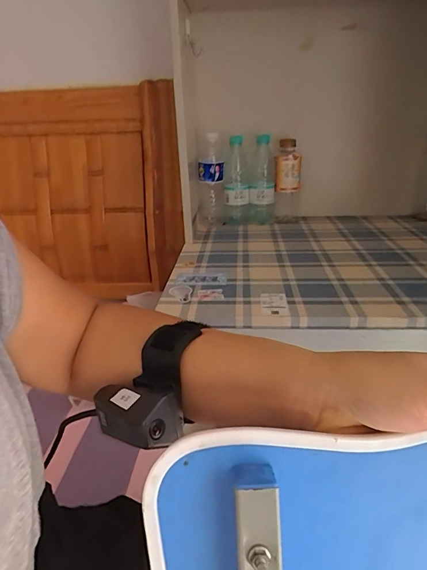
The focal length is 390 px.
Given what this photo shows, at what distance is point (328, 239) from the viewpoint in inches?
34.12

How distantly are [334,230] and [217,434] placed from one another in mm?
814

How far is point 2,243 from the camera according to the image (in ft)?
0.823

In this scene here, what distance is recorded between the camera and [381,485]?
0.196m

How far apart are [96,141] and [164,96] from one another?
0.216 metres

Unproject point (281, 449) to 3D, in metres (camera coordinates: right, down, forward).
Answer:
(0.034, 0.083, 0.195)

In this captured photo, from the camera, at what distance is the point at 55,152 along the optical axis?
3.273 ft

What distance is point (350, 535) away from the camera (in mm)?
198

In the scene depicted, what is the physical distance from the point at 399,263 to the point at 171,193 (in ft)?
1.792

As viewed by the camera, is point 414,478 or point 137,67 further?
point 137,67

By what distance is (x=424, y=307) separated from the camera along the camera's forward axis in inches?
22.31

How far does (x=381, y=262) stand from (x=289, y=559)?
621 millimetres

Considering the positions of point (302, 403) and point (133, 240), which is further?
point (133, 240)

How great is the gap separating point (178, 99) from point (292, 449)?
0.730 meters

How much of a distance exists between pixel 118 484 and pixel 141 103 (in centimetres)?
81.0

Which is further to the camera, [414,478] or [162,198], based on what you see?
[162,198]

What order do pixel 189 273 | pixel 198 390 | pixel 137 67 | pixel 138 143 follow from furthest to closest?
pixel 138 143, pixel 137 67, pixel 189 273, pixel 198 390

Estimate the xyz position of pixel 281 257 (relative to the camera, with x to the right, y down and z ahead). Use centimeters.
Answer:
(13.7, -5.5, 78.1)

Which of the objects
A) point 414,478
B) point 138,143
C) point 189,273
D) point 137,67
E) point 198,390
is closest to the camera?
point 414,478

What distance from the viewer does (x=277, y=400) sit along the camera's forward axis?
0.224 meters

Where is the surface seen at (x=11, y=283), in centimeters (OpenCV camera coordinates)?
(-13.3, -0.1, 25.3)

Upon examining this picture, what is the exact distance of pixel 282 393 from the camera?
221 mm

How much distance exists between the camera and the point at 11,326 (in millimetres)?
257
